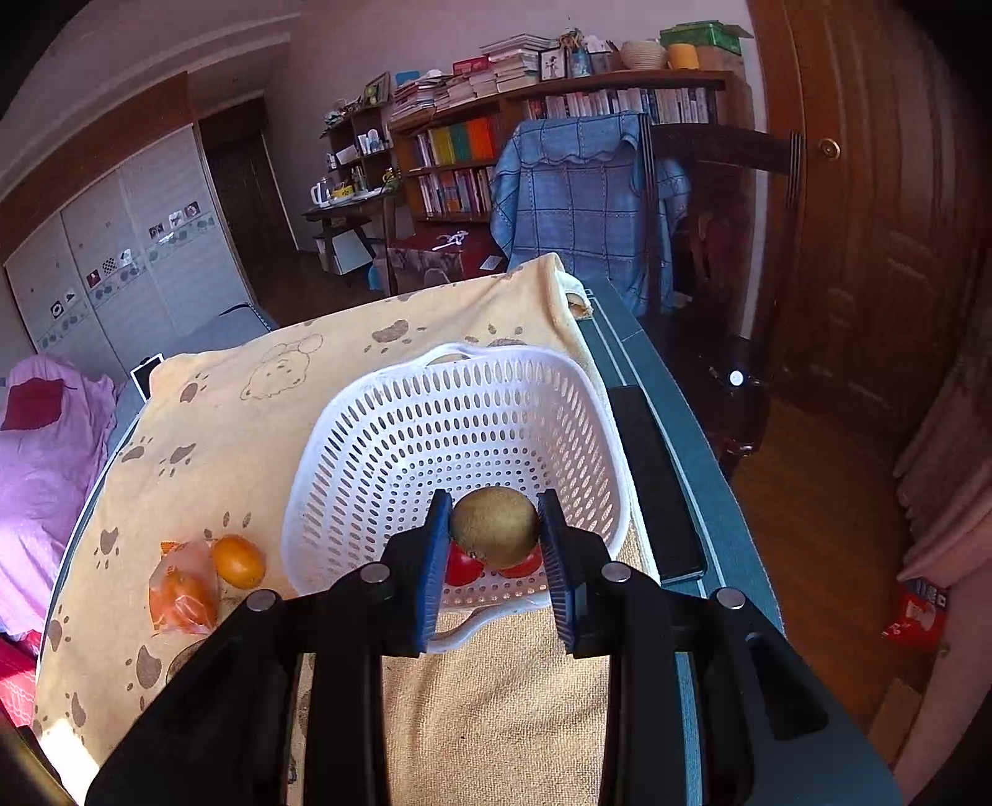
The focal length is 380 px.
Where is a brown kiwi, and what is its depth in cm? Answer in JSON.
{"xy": [494, 524], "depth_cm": 11.0}
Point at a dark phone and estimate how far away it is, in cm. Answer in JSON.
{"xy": [676, 547], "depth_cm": 19.5}
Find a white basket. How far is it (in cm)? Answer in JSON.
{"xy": [518, 418], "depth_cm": 26.3}
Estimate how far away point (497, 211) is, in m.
1.148
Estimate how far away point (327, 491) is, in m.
0.206
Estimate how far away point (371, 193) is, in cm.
175.9
